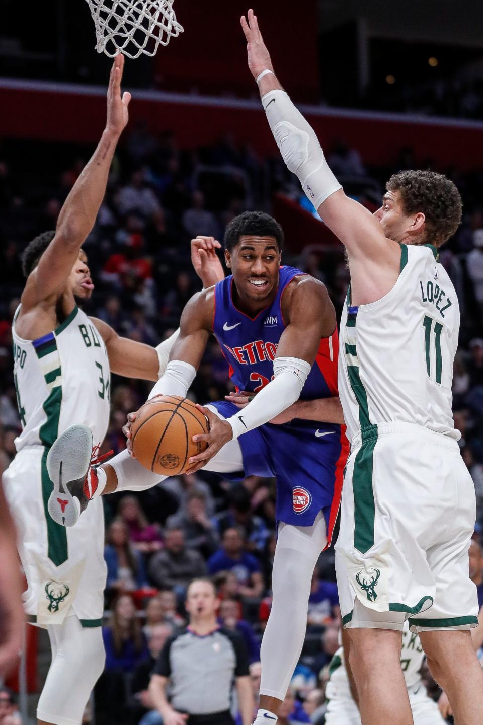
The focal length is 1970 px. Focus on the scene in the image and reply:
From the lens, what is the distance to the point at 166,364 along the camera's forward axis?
1156cm

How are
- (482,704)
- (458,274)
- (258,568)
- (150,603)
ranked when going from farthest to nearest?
(458,274) > (258,568) > (150,603) > (482,704)

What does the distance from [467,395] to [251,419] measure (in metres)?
19.2

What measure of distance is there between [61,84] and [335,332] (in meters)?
23.7

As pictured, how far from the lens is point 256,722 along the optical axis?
31.0 ft

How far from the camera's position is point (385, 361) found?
26.2 feet

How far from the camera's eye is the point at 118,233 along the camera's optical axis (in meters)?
28.7

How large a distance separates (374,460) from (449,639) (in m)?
0.77

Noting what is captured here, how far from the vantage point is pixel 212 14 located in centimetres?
3666

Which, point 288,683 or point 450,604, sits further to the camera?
point 288,683

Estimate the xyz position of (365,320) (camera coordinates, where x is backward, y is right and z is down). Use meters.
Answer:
(-8.08, 0.51, -0.17)

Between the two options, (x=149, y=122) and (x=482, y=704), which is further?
(x=149, y=122)

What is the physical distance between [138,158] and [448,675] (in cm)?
2471

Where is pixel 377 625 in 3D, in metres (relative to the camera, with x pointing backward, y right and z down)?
(-7.60, 0.52, 1.01)

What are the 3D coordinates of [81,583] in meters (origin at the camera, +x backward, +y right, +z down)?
(-9.84, -0.80, 1.10)

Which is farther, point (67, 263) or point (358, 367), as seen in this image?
point (67, 263)

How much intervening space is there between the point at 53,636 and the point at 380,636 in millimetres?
2792

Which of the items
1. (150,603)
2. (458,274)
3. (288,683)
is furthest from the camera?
(458,274)

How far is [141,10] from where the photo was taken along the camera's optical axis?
1000 centimetres

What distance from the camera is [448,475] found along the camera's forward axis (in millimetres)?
7848

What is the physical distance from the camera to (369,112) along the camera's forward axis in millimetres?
38562

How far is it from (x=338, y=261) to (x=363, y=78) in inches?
527

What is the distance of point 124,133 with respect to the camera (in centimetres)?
3309
